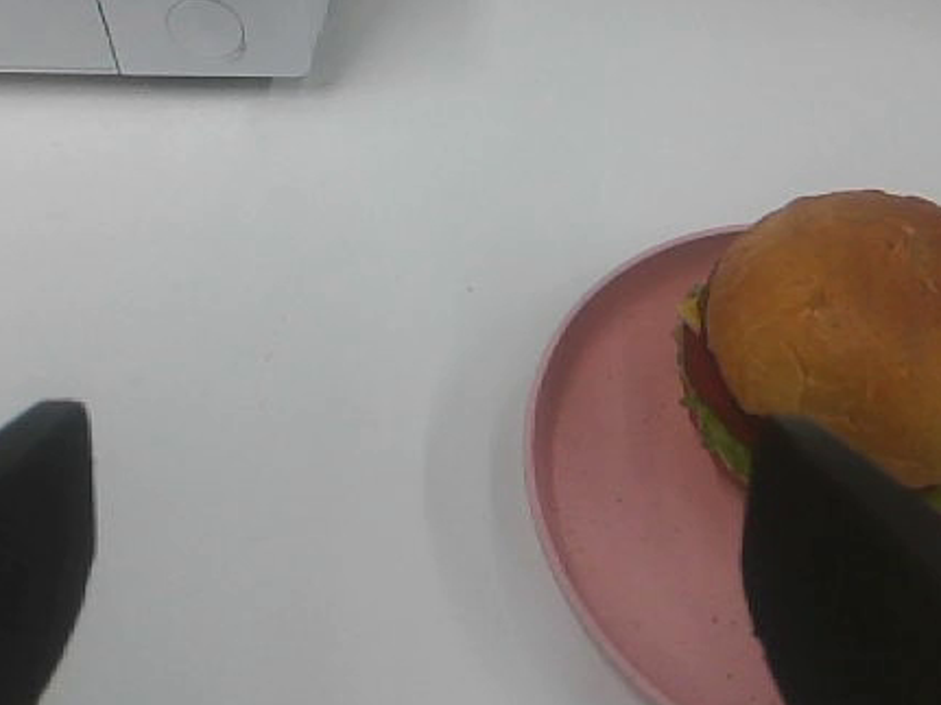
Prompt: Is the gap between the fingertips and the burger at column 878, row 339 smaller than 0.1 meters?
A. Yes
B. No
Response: B

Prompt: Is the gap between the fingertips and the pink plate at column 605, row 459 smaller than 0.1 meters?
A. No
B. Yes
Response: A

